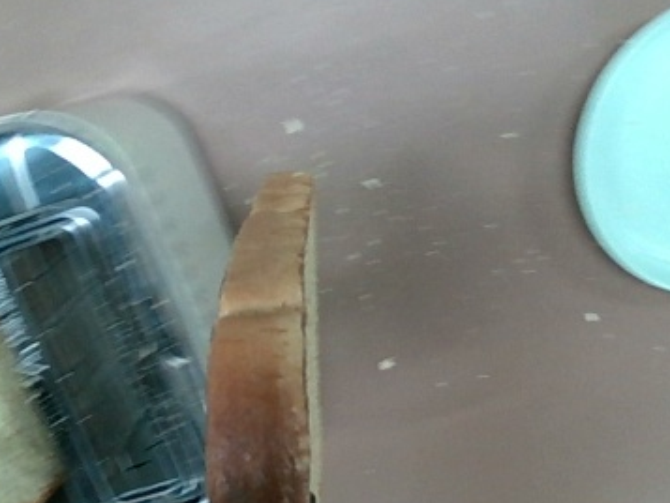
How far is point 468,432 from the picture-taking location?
1.809 feet

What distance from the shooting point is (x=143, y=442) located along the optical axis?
350mm

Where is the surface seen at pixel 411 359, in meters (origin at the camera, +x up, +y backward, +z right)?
(-0.079, -0.535, 0.056)

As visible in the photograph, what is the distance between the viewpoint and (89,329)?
0.337m

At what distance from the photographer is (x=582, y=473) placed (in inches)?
22.13

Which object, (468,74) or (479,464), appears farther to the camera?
(479,464)

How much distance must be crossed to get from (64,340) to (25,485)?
0.075m

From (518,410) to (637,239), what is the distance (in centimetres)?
15.1

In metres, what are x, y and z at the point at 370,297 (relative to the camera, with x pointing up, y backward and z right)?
(-0.033, -0.522, 0.025)

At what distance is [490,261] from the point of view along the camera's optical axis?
0.516m

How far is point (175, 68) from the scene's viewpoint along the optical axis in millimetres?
477

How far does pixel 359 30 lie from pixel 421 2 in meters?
0.043

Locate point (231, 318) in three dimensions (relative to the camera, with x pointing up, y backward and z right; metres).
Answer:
(-0.014, -0.148, -0.021)

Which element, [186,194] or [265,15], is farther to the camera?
[265,15]

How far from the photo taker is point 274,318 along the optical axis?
0.486 ft

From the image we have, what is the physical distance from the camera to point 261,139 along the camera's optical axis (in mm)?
491

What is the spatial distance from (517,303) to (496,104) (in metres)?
0.142

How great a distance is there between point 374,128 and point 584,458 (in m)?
0.299

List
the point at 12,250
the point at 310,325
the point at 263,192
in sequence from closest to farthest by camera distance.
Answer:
the point at 310,325, the point at 263,192, the point at 12,250

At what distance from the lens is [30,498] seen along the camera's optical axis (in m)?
0.349

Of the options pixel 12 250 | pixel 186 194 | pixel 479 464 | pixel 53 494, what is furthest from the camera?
pixel 479 464

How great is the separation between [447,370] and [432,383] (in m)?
0.015

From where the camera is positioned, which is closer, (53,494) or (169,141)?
(53,494)
